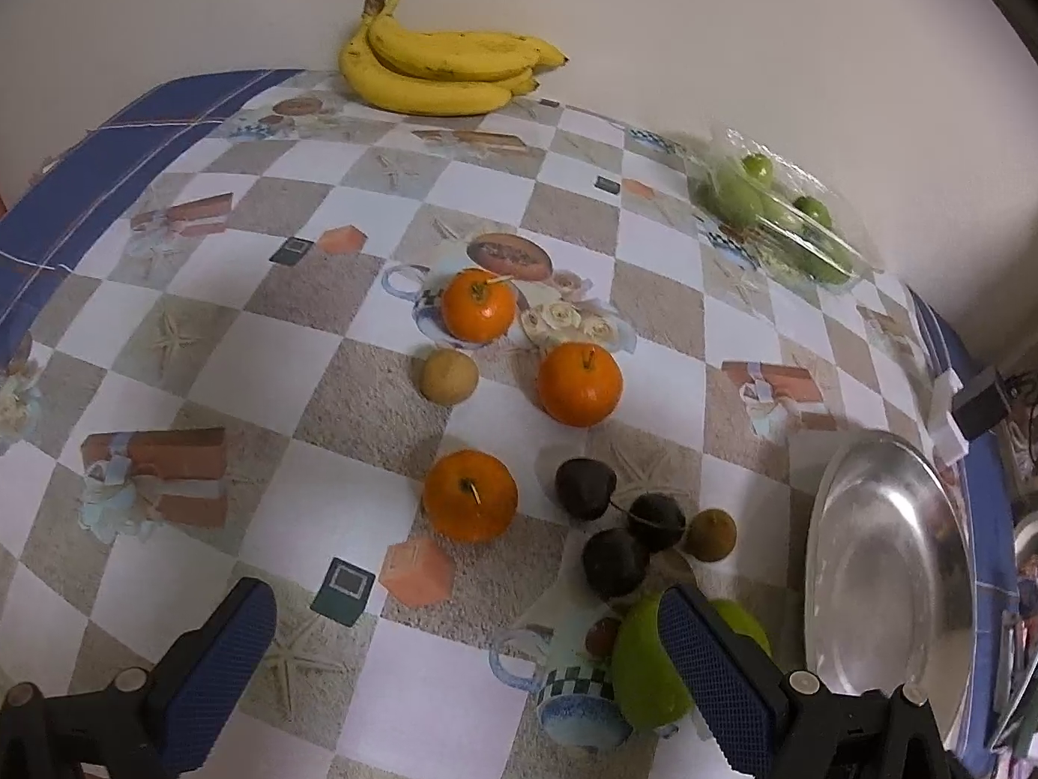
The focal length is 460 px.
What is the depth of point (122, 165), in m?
0.298
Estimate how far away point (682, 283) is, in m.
0.273
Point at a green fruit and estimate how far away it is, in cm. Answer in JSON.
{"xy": [652, 695], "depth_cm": 14.5}
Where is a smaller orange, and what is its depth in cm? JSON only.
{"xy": [477, 303], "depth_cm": 21.1}
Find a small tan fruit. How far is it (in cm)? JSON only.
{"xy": [448, 374], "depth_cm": 20.2}
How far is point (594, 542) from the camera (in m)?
0.180
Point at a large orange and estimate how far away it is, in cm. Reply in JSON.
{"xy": [577, 374], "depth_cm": 19.6}
